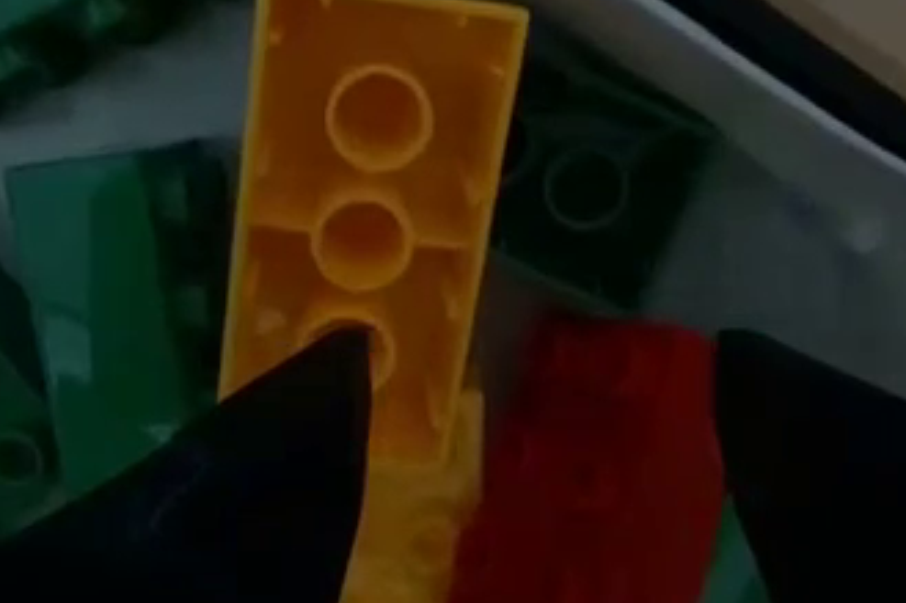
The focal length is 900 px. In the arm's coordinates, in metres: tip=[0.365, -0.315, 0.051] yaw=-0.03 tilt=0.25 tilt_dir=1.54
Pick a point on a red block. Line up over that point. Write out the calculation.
Red block: pixel (609, 458)
Where the gripper would land: (534, 308)
Gap right in the picture ~ 0.010 m
Gap up in the picture ~ -0.019 m
Picture right, in the arm's axes = (cos(yaw), sin(yaw)) = (cos(-0.03), sin(-0.03)) = (1.000, -0.030)
Picture up, in the arm's axes = (-sin(yaw), cos(yaw)) = (0.030, 1.000)
Move = gap right * picture right + gap up * picture up = 0.010 * (1.000, -0.030) + (-0.019) * (0.030, 1.000) = (0.009, -0.019) m
Target = tip + move = (0.365, -0.315) + (0.009, -0.019) = (0.374, -0.334) m
Distance to move = sqrt(0.009**2 + (-0.019)**2) = 0.021 m
Lined up already (within 0.02 m)? 0.021 >= 0.02, so no
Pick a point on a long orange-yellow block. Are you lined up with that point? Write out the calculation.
Long orange-yellow block: pixel (362, 166)
Where the gripper would land: (534, 308)
Gap right in the picture ~ -0.024 m
Gap up in the picture ~ 0.024 m
Picture right, in the arm's axes = (cos(yaw), sin(yaw)) = (cos(-0.03), sin(-0.03)) = (1.000, -0.030)
Picture up, in the arm's axes = (-sin(yaw), cos(yaw)) = (0.030, 1.000)
Move = gap right * picture right + gap up * picture up = -0.024 * (1.000, -0.030) + 0.024 * (0.030, 1.000) = (-0.023, 0.025) m
Target = tip + move = (0.365, -0.315) + (-0.023, 0.025) = (0.342, -0.290) m
Distance to move = sqrt((-0.023)**2 + 0.025**2) = 0.034 m
Lined up (within 0.02 m)? 0.034 >= 0.02, so no
